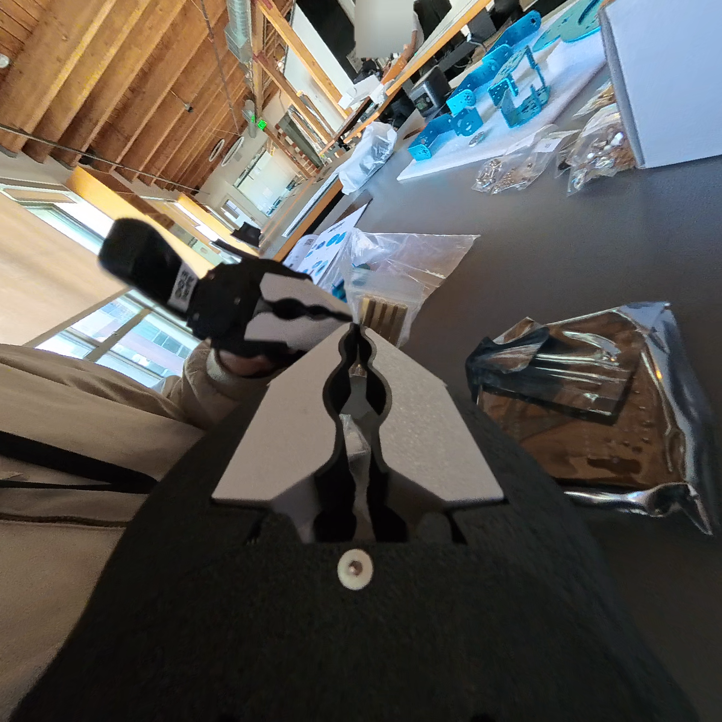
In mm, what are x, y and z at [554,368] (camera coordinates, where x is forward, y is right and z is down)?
(124, 80, 3)

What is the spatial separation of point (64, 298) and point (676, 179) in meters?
3.342

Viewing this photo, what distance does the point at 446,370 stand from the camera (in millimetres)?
203

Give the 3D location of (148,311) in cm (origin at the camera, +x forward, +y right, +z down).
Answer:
(351.4, -246.3, -57.4)

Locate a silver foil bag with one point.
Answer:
(586, 398)

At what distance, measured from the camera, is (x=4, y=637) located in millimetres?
169

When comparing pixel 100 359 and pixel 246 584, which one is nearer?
pixel 246 584

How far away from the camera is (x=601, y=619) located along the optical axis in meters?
0.047

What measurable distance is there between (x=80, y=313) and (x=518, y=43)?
3.081m

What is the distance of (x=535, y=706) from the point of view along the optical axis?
0.037m

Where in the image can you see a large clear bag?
(402, 266)

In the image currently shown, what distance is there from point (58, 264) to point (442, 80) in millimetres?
3436

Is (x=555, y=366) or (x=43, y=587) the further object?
(x=43, y=587)

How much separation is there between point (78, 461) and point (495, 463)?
1.065ft

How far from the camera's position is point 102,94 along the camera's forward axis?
13.444ft

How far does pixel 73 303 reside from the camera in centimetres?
238.4

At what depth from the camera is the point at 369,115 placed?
9.056 feet

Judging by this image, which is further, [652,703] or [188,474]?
[188,474]

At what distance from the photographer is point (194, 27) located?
466.7 cm
